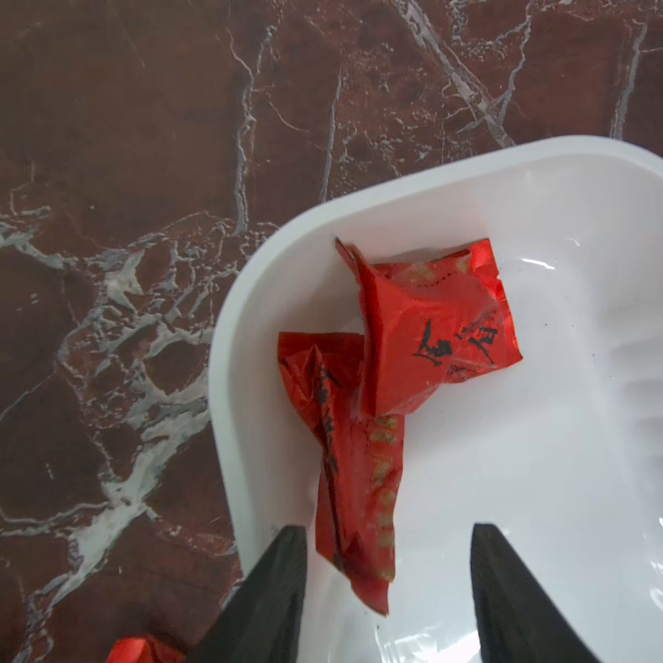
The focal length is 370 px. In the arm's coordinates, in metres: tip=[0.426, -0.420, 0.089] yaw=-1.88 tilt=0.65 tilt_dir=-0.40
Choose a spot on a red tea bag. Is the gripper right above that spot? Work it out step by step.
Red tea bag: pixel (320, 360)
Where the gripper would land: (381, 505)
Offset right in the picture ≈ -0.022 m
Offset up in the picture ≈ 0.046 m
Picture right, in the arm's axes = (cos(yaw), sin(yaw)) = (cos(-1.88), sin(-1.88)) = (-0.304, -0.953)
Picture up, in the arm's axes = (-sin(yaw), cos(yaw)) = (0.953, -0.304)
Move = offset right * picture right + offset up * picture up = -0.022 * (-0.304, -0.953) + 0.046 * (0.953, -0.304) = (0.051, 0.007) m
Goal = tip + move = (0.426, -0.420) + (0.051, 0.007) = (0.477, -0.413) m
Distance to move = sqrt(0.051^2 + 0.007^2) = 0.051 m
Lined up (within 0.02 m)? 0.051 >= 0.02, so no
